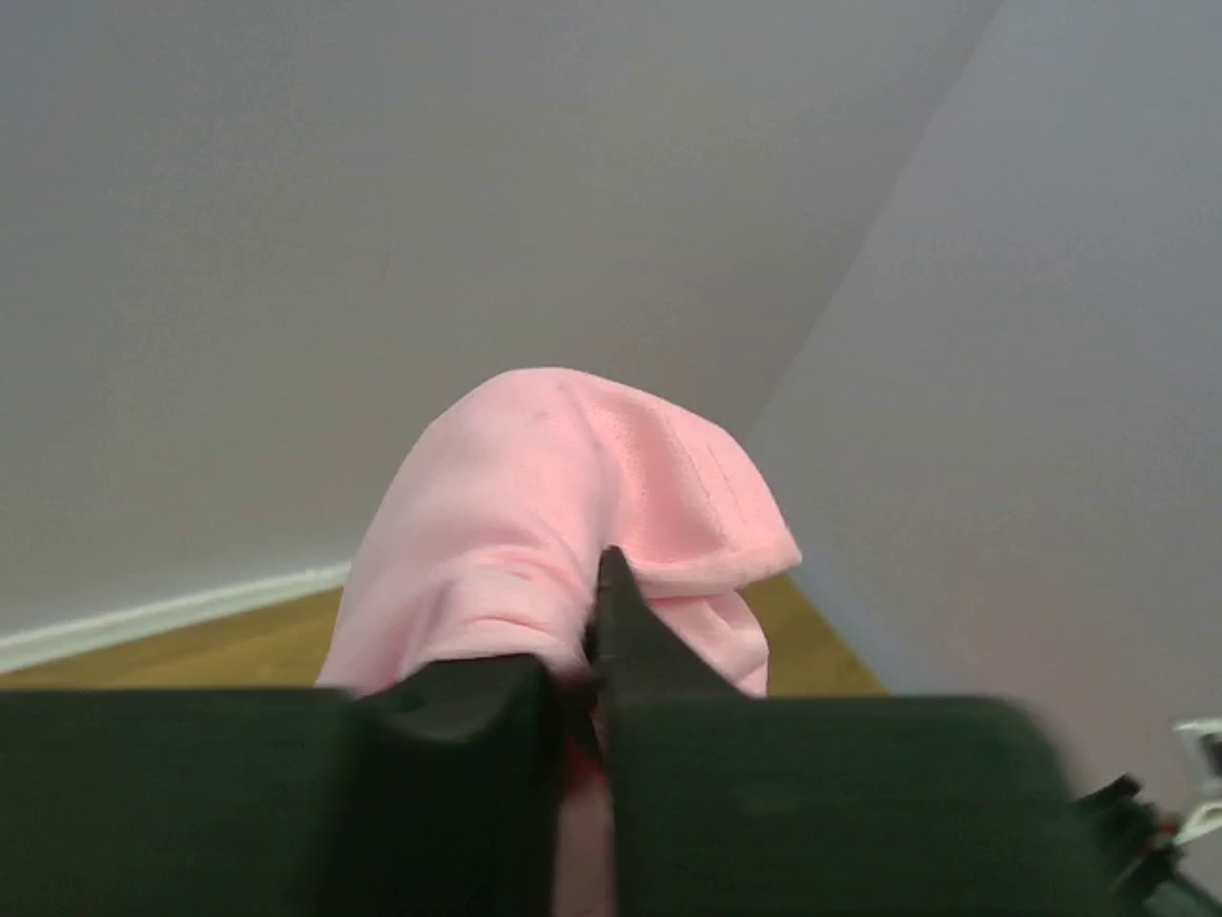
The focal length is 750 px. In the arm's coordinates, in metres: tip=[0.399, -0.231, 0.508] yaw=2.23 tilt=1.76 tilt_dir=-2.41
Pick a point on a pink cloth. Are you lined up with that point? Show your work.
Pink cloth: at (554, 467)
Spot straight below the gripper: (584, 561)
Gap right in the image ≈ -0.011 m
Gap up in the image ≈ 0.009 m
Image right, in the arm's axes = (cos(yaw), sin(yaw)) = (cos(2.23), sin(2.23)) = (-0.612, 0.790)
Image up, in the arm's axes = (-sin(yaw), cos(yaw)) = (-0.790, -0.612)
Move = gap right × image right + gap up × image up = -0.011 × (-0.612, 0.790) + 0.009 × (-0.790, -0.612) = (0.000, -0.014) m
Target = tip + move = (0.399, -0.231) + (0.000, -0.014) = (0.399, -0.245) m
Length of the move = √(0.000² + (-0.014)²) = 0.014 m
Lined up (within 0.02 m)? 0.014 < 0.02, so yes
